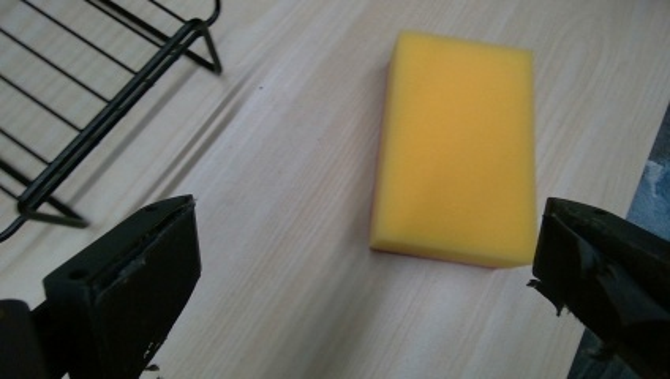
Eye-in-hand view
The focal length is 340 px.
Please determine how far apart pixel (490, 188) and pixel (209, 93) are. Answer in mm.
155 mm
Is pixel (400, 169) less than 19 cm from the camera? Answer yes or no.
yes
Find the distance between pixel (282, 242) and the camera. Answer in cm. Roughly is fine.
17 cm
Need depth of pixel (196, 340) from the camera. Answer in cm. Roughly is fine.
16 cm
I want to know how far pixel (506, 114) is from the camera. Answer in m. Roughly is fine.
0.16 m
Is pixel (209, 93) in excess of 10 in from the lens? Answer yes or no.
no
